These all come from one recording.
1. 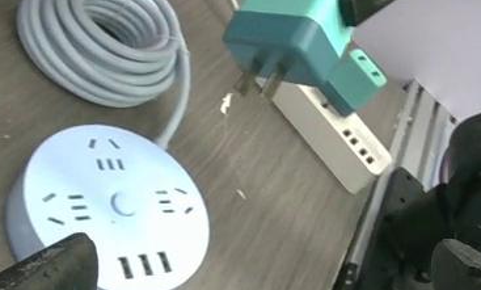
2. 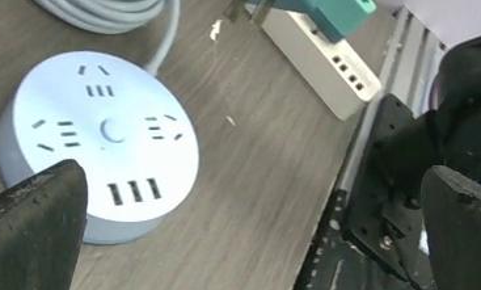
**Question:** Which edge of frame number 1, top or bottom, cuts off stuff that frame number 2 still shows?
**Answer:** bottom

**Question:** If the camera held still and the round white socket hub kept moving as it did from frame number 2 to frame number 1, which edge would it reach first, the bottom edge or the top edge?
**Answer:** the bottom edge

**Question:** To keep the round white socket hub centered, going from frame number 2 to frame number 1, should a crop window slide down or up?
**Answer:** down

